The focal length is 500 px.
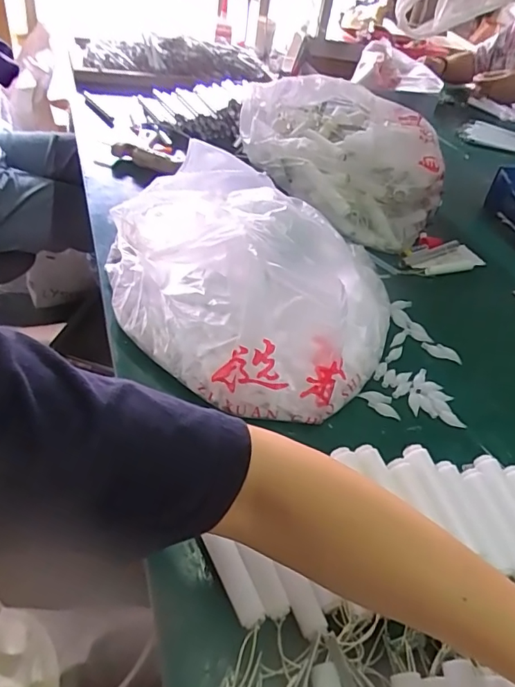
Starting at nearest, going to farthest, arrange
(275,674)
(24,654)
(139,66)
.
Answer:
(275,674) < (24,654) < (139,66)

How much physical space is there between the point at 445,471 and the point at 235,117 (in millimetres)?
794

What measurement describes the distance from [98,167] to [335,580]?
731 mm

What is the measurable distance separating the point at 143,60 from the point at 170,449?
1.182m

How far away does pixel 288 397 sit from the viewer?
0.454 metres

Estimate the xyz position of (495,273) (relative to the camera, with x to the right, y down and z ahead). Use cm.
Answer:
(35.5, -10.5, 74.3)

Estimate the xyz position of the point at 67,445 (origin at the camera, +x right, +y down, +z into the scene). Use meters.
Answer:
(-0.086, 0.046, 0.226)

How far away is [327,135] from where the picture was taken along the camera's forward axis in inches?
30.61

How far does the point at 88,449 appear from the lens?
0.230 meters

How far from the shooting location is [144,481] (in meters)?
0.247

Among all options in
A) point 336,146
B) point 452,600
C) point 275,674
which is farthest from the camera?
point 336,146

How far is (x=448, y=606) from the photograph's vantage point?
24.4 cm

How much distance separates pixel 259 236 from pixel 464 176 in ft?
2.498

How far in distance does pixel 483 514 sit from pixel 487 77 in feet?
4.316

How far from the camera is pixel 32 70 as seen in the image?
1.561 meters

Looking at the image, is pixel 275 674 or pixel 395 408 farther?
pixel 395 408

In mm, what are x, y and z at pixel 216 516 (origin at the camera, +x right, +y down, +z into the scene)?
(-22, 92, 266)

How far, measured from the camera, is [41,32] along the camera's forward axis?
176.8cm

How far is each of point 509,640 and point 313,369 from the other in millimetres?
267

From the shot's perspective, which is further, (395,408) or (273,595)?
(395,408)

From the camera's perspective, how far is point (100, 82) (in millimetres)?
1026

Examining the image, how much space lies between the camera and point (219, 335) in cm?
47.8

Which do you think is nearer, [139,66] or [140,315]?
[140,315]
